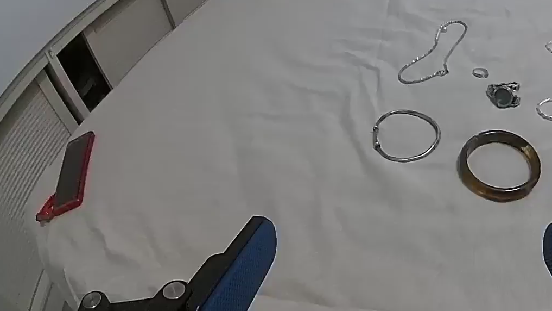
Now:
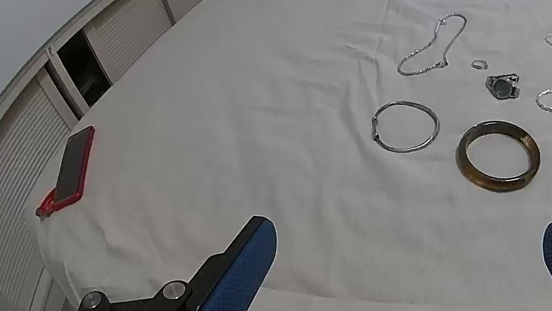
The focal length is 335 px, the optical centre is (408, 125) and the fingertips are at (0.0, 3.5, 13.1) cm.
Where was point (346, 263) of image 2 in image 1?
[345, 272]
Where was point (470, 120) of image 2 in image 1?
[471, 129]
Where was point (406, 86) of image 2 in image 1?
[407, 94]
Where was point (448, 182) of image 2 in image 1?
[448, 192]
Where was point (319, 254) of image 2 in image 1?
[318, 263]
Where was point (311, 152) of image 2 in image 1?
[311, 160]
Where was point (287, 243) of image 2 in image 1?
[286, 250]
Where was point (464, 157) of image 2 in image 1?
[465, 167]
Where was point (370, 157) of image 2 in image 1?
[370, 166]
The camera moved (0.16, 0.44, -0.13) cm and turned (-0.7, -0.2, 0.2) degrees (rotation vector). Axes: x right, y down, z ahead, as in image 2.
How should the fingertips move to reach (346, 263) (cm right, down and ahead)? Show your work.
In image 1: (345, 272)
Lens distortion: too large to triangulate
Depth by eye ≈ 23.7 cm
Right of the camera ≈ -4.7 cm
Down from the camera ≈ 10.5 cm
Offset = (right, down, depth) − fingertips = (-4.7, 10.5, 23.7) − (0.0, 3.5, 13.1) = (-4.7, 7.0, 10.6) cm
Would the fingertips close on that exact spot? no
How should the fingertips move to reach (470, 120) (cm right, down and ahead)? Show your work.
In image 1: (471, 129)
Lens distortion: small
With the camera's turn undone = (471, 129) rotated by (0.7, 0.2, -0.2) degrees = (472, 125)
Parallax in y = 125 − 120 = 5 px, too small to triangulate
Depth by eye ≈ 33.3 cm
Right of the camera ≈ 6.3 cm
Down from the camera ≈ -0.4 cm
Offset = (right, down, depth) − fingertips = (6.3, -0.4, 33.3) − (0.0, 3.5, 13.1) = (6.3, -3.9, 20.2) cm
Would the fingertips close on that exact spot? no
